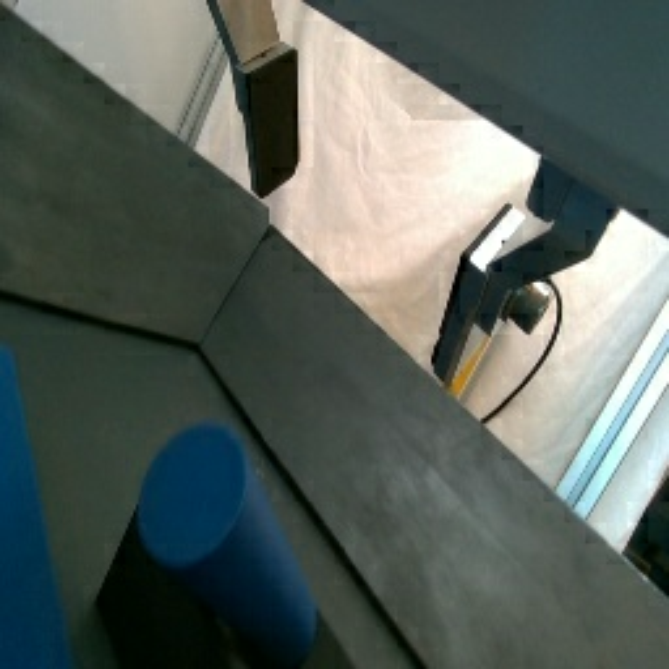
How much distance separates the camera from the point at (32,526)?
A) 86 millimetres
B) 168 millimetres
B)
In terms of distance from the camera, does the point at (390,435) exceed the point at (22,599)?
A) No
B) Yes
B)
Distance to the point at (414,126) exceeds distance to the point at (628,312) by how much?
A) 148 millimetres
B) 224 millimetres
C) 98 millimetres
B)
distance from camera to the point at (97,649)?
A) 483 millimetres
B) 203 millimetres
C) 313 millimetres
B)
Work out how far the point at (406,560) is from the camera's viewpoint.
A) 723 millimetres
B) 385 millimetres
B)
